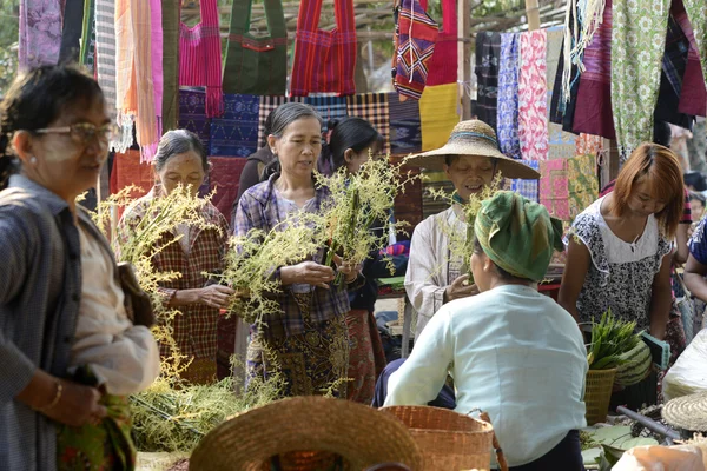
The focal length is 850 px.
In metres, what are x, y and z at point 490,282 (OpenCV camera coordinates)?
(0.48, 0.16, 2.97)

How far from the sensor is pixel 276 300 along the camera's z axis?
3941mm

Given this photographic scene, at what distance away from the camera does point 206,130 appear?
6332 millimetres

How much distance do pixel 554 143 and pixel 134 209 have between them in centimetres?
418

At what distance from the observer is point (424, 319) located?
13.8ft

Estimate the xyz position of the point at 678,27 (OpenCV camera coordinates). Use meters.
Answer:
(2.12, -1.36, 5.56)

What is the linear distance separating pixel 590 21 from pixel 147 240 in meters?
2.92

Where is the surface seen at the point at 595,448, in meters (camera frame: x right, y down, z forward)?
(1.22, 1.07, 4.30)

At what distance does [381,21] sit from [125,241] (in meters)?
6.40

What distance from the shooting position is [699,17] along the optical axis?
513cm

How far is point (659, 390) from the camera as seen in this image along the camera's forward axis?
5223mm

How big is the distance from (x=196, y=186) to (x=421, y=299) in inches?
50.4

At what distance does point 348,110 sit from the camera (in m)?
6.49

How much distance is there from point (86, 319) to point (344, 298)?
7.15 ft

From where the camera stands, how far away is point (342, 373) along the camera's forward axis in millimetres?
4078

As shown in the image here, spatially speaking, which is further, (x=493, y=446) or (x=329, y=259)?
(x=329, y=259)

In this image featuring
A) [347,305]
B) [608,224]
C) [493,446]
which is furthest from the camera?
[608,224]

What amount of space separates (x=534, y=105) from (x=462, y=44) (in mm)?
757

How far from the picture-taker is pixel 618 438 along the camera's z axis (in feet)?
14.4

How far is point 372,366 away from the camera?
4.32 metres

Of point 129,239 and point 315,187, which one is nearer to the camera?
point 129,239

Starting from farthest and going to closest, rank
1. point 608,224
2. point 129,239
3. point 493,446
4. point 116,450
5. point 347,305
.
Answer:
point 608,224
point 347,305
point 129,239
point 493,446
point 116,450

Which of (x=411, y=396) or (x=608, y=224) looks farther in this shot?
(x=608, y=224)
